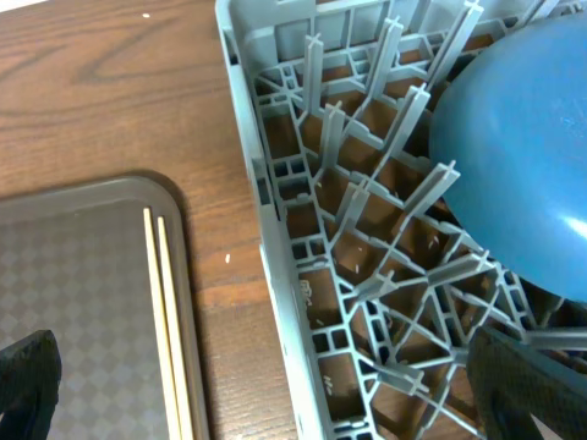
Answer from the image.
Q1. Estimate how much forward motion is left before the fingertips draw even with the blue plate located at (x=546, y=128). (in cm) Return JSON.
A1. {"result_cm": 14.9}

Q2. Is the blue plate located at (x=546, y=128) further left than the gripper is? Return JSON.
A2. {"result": false}

